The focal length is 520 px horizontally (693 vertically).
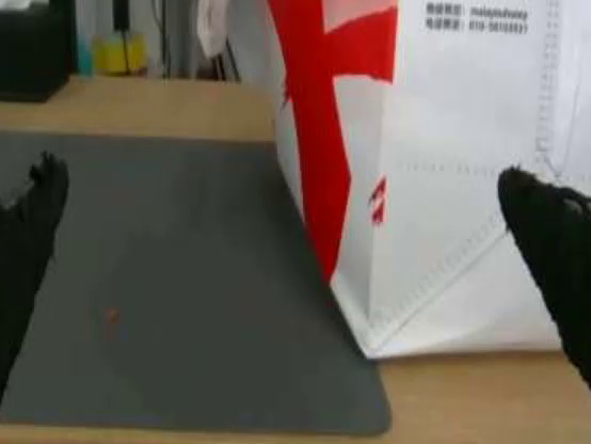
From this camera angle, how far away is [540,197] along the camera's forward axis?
112 mm

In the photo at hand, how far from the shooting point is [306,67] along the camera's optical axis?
0.329 meters

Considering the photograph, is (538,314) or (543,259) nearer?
(543,259)

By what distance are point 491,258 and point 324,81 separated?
0.422 ft

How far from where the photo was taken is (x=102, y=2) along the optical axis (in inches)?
54.30

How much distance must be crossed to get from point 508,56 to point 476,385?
15.3 cm

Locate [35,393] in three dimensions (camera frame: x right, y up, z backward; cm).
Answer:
(-15.1, -7.5, -29.3)

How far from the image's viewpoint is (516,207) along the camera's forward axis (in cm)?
11.9

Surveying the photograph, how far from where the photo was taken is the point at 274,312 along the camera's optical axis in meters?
0.377

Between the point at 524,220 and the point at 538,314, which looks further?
the point at 538,314

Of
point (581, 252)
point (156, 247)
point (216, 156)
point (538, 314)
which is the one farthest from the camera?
point (216, 156)

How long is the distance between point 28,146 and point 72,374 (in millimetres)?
341

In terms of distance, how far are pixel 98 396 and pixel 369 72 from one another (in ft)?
0.690

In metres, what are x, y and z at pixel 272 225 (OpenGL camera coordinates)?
(-0.022, -0.002, -0.476)

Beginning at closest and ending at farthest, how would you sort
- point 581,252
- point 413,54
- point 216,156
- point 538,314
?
point 581,252
point 413,54
point 538,314
point 216,156

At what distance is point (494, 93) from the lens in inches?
11.91

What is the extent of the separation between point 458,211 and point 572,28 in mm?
98

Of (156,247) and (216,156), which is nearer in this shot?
(156,247)

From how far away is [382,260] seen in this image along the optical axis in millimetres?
320

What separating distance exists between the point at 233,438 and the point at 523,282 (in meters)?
0.190

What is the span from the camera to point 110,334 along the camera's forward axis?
1.110ft

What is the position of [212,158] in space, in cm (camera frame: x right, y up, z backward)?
(-9.5, 5.5, -58.7)

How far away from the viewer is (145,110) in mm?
706
